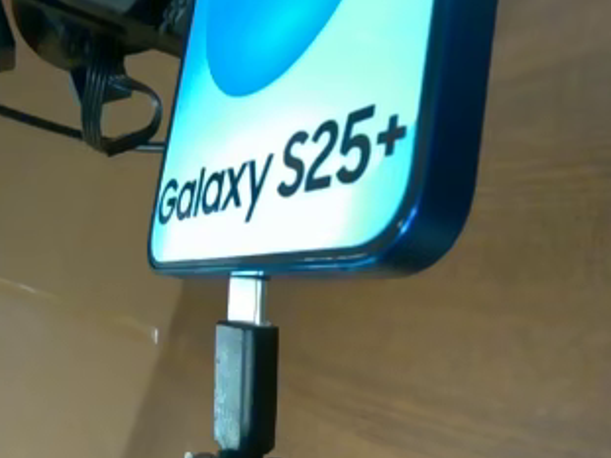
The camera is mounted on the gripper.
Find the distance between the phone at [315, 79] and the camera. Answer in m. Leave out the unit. 0.084
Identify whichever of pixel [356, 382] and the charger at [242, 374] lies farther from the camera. pixel [356, 382]
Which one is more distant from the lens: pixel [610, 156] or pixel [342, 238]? pixel [610, 156]
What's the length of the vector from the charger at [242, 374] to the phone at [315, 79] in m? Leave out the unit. 0.042
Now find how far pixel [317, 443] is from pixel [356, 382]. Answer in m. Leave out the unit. 0.062
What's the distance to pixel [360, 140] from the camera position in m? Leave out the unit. 0.073
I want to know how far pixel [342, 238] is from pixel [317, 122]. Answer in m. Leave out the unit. 0.018
